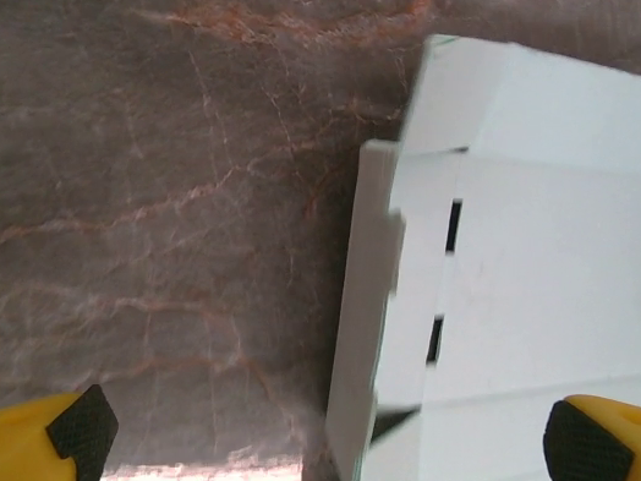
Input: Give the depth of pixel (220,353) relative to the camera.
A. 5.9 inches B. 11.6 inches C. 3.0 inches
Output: A.
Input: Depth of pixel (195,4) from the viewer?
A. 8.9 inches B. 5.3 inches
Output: B.
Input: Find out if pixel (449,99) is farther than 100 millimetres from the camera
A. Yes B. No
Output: A.
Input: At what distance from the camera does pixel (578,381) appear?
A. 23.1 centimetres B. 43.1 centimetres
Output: A.
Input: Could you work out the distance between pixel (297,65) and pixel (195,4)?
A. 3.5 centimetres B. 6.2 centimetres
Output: A.
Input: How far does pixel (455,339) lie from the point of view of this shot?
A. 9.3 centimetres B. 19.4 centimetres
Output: B.
